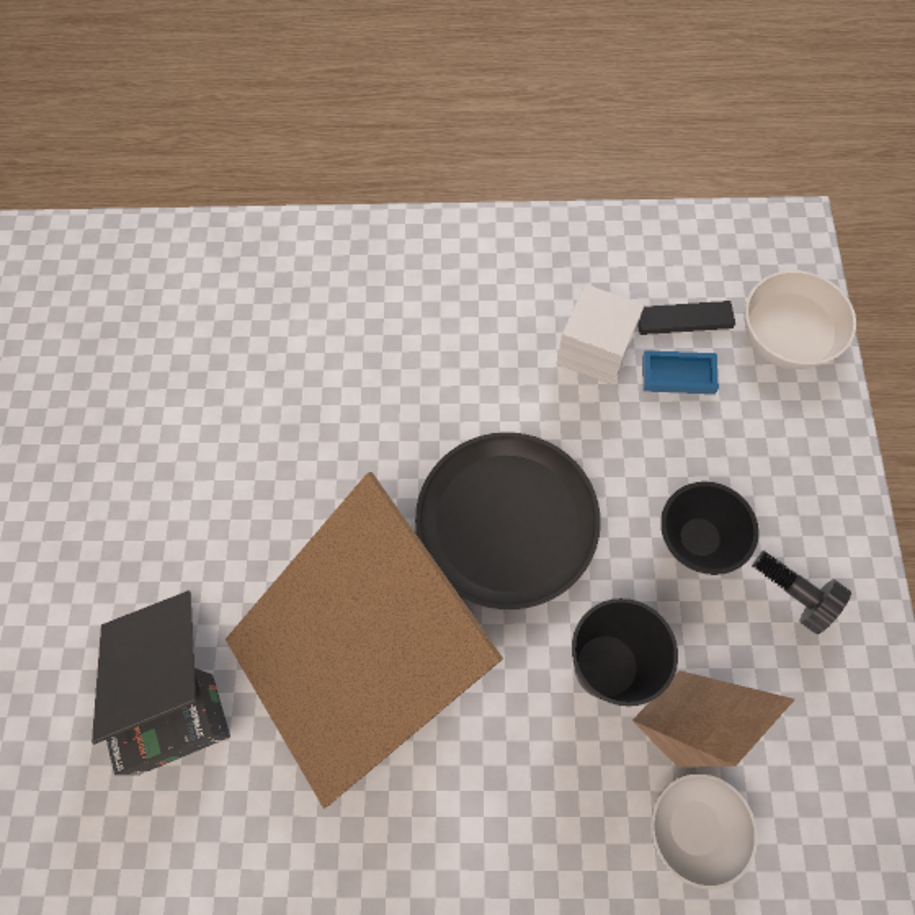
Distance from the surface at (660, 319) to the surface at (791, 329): 13.4 cm
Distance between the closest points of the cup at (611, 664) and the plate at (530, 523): 4.1 cm
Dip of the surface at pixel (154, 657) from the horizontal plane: 33 degrees
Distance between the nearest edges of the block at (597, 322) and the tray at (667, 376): 1.6 cm
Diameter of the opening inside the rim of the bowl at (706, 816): 7.8 cm
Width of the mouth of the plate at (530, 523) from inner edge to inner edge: 16.3 cm
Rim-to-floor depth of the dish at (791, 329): 2.5 cm
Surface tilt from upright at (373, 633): 49 degrees
